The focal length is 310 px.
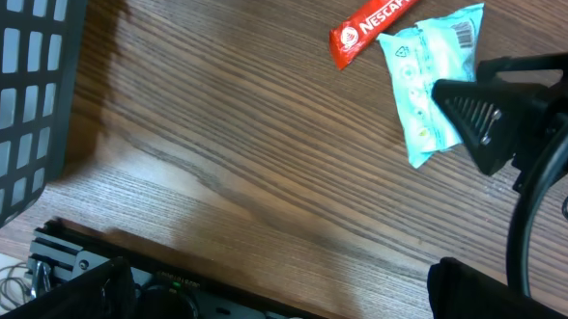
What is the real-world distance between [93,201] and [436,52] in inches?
13.85

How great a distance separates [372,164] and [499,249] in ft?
0.572

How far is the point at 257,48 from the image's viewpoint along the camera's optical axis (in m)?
0.283

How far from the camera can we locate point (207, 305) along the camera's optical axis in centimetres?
31.2

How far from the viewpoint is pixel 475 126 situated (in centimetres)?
23.0

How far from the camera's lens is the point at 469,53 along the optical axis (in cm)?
24.5

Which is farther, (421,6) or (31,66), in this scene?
(421,6)

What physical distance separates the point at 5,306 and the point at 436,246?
1.596 feet

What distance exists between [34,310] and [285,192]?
0.262 metres

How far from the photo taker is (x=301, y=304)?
13.93 inches

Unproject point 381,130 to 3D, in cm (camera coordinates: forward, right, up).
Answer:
(30.1, 9.3, 2.8)

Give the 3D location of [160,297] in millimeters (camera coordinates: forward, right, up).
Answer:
(305, -121, -136)

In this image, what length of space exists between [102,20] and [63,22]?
0.164ft

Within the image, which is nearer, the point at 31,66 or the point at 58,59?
the point at 31,66

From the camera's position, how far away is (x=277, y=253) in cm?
33.8

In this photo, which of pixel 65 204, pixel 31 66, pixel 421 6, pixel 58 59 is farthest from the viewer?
pixel 65 204

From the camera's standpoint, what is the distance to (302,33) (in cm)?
27.9

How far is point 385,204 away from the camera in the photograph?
0.321 metres

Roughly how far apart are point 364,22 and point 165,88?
0.188 metres

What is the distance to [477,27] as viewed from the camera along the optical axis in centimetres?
24.8

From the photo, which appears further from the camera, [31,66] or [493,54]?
[493,54]

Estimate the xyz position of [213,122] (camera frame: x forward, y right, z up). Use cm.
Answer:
(30.1, -6.7, 3.5)

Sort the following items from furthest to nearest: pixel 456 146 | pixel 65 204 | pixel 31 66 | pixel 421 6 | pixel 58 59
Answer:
1. pixel 65 204
2. pixel 456 146
3. pixel 421 6
4. pixel 58 59
5. pixel 31 66
